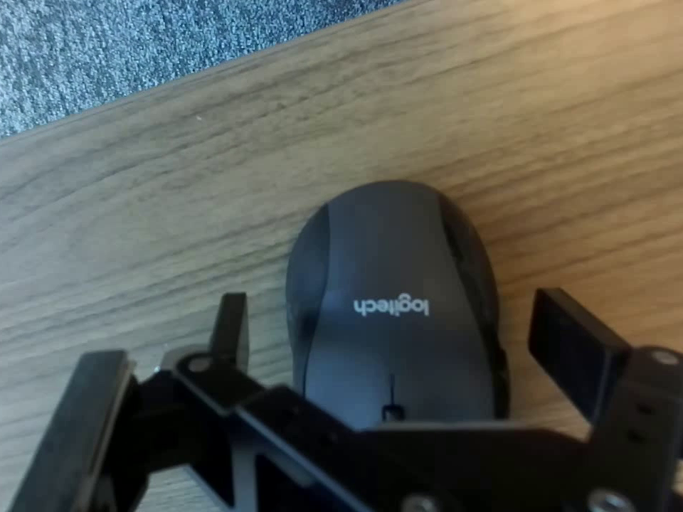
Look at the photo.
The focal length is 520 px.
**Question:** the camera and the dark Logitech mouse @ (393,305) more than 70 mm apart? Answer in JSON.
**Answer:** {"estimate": true}

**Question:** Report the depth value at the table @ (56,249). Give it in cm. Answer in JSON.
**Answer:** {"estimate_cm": 19}

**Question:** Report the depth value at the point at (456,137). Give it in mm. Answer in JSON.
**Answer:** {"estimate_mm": 170}

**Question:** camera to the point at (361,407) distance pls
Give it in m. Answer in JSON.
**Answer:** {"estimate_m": 0.13}

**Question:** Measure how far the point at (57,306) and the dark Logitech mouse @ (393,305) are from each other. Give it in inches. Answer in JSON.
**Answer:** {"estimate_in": 5}

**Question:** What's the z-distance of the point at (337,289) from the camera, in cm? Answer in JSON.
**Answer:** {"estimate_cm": 14}

